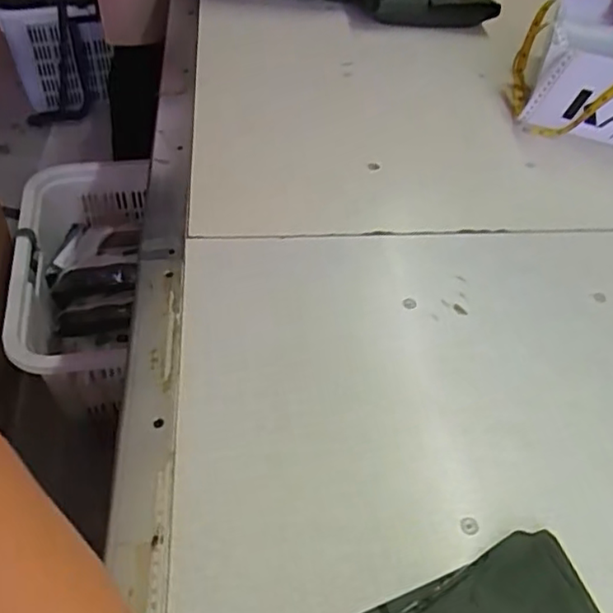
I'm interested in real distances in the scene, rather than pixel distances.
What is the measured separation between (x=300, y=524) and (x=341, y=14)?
103.9cm

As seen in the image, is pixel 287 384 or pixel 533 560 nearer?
pixel 533 560

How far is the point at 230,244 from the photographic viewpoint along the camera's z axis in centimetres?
73.7

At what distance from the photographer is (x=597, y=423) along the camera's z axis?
1.957ft

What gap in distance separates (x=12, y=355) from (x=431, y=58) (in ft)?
2.957

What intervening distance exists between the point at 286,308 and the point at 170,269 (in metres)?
0.133

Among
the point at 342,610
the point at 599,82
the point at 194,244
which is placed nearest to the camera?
the point at 342,610

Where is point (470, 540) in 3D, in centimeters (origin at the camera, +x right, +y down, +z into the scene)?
(13.2, 18.9, 51.2)

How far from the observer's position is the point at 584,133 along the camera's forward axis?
3.107ft

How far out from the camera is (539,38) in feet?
3.449

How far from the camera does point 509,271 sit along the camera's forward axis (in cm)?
72.4

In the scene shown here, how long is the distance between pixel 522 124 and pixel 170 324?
0.647 m

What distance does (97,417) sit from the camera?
132.2 centimetres

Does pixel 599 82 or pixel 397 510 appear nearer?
pixel 397 510

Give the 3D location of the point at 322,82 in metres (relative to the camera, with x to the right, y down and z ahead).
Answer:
(0.028, -0.384, 1.078)

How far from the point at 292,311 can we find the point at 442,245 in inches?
8.36

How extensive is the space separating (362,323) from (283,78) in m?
0.591

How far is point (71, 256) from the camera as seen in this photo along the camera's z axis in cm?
136.3

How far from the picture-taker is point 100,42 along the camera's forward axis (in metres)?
2.002

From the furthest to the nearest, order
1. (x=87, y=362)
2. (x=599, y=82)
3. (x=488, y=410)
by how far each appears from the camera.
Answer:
(x=87, y=362) → (x=599, y=82) → (x=488, y=410)

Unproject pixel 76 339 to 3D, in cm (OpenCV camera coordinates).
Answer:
(-48.1, 6.8, 134.0)

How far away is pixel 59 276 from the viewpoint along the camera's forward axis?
4.526ft

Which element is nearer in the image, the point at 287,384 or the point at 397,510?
the point at 397,510
